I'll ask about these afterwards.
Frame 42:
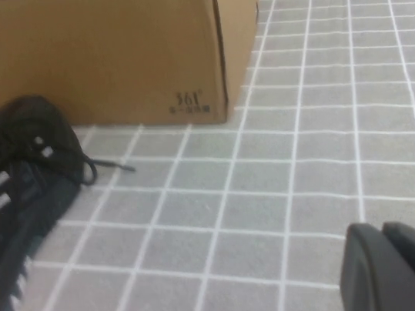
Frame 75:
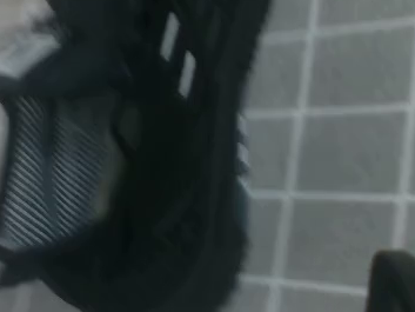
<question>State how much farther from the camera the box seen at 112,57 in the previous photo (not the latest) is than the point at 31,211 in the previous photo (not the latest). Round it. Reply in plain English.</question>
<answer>About 3 inches.</answer>
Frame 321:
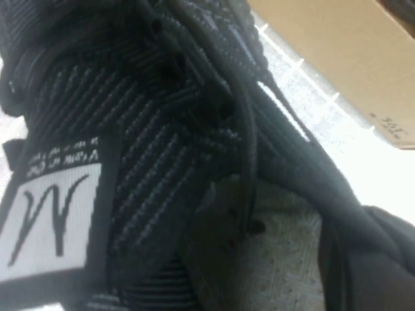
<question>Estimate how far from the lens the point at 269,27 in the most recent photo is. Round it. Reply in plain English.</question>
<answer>Maybe 15 inches.</answer>
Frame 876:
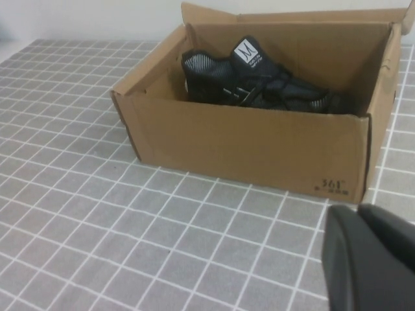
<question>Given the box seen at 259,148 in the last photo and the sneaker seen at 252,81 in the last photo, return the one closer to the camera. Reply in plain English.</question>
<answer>Going with the box.</answer>
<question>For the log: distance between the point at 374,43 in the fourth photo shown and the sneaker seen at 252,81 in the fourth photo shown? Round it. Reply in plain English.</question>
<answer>That's roughly 7 inches.</answer>
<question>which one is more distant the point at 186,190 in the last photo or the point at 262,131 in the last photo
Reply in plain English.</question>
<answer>I think the point at 186,190 in the last photo.</answer>
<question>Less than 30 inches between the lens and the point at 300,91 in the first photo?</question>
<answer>Yes</answer>
